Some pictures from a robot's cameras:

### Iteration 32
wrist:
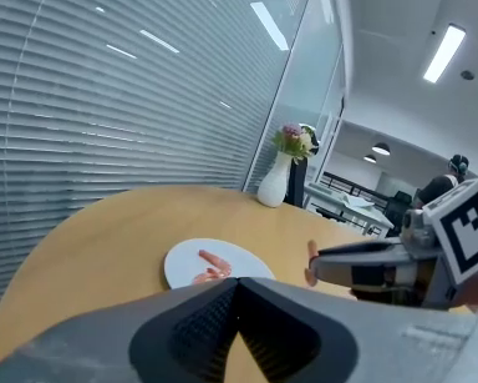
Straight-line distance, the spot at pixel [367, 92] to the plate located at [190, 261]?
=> 4.332 metres
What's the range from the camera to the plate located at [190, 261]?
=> 0.238 metres

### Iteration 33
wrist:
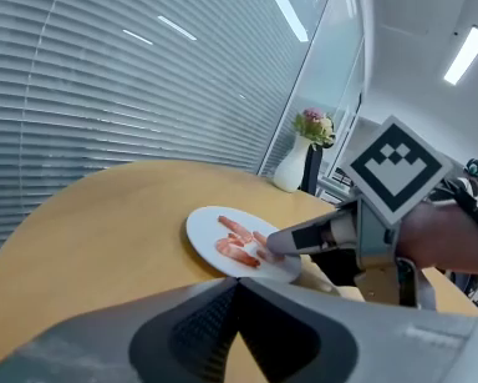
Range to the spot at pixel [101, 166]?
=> 0.371 metres
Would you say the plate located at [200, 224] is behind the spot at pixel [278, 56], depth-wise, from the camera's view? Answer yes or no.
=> no
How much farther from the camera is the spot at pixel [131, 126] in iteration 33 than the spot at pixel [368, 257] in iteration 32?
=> 0.230 metres
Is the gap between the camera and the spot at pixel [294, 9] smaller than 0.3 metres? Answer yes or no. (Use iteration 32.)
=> no
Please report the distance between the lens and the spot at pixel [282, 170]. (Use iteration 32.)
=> 0.663 metres
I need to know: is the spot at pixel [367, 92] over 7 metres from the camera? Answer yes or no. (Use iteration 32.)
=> no
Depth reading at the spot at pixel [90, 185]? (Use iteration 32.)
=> 0.367 metres
